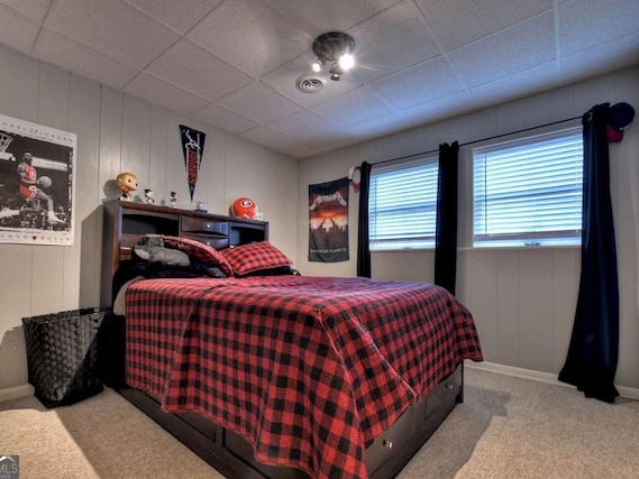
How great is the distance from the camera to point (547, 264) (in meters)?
2.71

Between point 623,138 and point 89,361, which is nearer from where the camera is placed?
point 89,361

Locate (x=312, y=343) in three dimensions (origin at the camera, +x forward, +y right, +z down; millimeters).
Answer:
(1046, -24, 336)

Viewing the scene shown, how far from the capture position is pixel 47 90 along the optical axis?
90.0 inches

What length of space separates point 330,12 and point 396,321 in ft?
5.69

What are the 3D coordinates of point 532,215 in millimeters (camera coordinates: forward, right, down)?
(2814, 1785, -197)

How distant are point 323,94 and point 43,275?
2563mm

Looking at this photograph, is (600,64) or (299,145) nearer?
(600,64)

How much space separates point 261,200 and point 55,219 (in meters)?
2.07

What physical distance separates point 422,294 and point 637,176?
1.93 metres

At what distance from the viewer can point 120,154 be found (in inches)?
106

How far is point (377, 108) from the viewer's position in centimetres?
305

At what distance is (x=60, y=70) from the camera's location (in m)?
2.34

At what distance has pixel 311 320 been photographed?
3.51ft

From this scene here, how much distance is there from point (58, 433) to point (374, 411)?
169cm

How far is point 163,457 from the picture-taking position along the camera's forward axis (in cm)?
146

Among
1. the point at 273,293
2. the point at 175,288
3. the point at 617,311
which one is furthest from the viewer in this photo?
the point at 617,311

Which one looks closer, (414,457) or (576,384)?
(414,457)

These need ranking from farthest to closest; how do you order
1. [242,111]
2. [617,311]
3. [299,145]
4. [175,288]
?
[299,145] → [242,111] → [617,311] → [175,288]

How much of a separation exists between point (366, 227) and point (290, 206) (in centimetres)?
116

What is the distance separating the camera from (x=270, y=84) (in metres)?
2.62

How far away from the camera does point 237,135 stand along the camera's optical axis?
3636mm

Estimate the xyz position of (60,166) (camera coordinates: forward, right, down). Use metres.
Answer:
(2.34, -1.93, -0.54)
